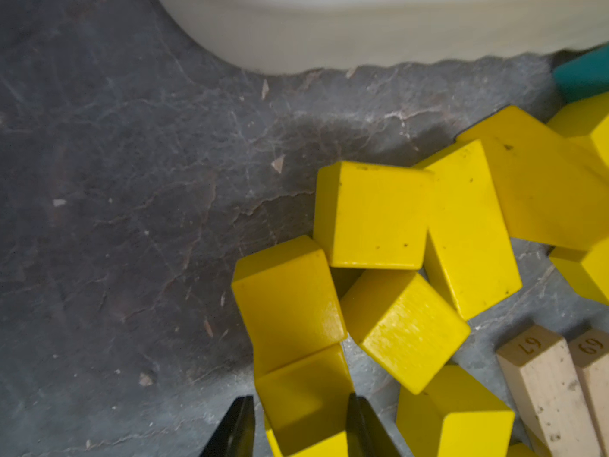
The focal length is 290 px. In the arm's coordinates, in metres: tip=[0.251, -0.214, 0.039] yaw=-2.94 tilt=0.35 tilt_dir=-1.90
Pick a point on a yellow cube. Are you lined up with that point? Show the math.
Yellow cube: at (455, 423)
Going straight down, the gripper lands at: (297, 415)
Gap right in the picture ≈ 0.058 m
Gap up in the picture ≈ -0.010 m
Picture right, in the arm's axes = (cos(yaw), sin(yaw)) = (cos(-2.94), sin(-2.94)) = (-0.980, -0.200)
Picture up, in the arm's axes = (-sin(yaw), cos(yaw)) = (0.200, -0.980)
Move = gap right * picture right + gap up * picture up = 0.058 * (-0.980, -0.200) + (-0.010) * (0.200, -0.980) = (-0.059, -0.002) m
New position = tip + move = (0.251, -0.214) + (-0.059, -0.002) = (0.192, -0.216) m
Distance to move = sqrt((-0.059)^2 + (-0.002)^2) = 0.059 m
Lined up (within 0.02 m)? 0.059 >= 0.02, so no
